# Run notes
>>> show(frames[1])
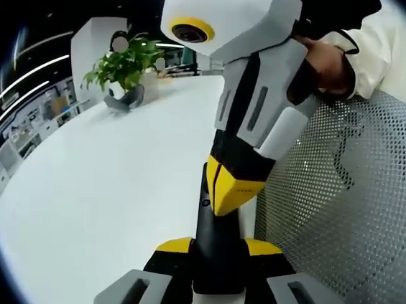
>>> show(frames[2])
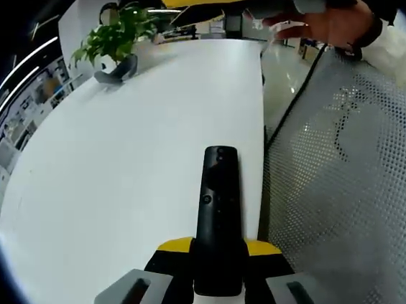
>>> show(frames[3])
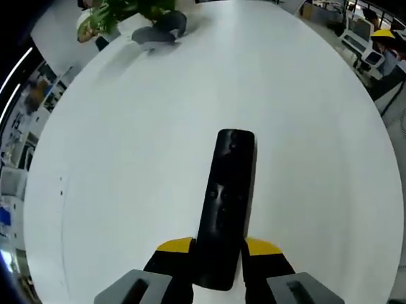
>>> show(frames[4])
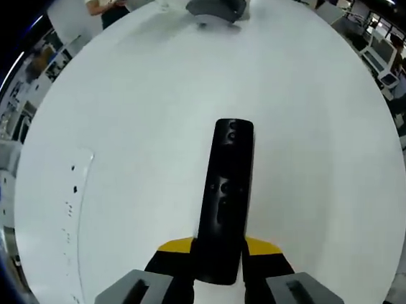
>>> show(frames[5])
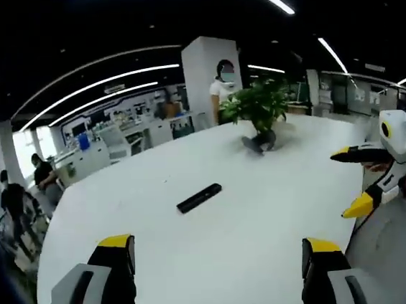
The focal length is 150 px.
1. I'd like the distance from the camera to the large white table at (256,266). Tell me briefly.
20.1 centimeters.
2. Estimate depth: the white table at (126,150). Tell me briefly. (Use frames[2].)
Looks like 20.6 centimeters.
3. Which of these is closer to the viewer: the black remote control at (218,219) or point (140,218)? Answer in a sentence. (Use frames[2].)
I'd say the black remote control at (218,219).
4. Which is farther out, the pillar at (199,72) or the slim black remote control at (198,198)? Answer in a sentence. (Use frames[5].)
The pillar is deeper.
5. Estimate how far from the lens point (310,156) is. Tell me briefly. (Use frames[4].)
13.4 centimeters, roughly.
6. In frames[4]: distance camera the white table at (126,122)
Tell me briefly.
Around 17.5 centimeters.
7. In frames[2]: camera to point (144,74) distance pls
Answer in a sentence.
It's 45.9 centimeters away.
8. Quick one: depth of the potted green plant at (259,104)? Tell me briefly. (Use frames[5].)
Somewhere near 62.8 centimeters.
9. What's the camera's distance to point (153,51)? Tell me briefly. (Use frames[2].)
52.7 centimeters.
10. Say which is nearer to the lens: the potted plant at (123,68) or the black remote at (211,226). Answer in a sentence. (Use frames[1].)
I'd say the black remote.
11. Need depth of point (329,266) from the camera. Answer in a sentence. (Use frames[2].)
I'd say 6.4 centimeters.
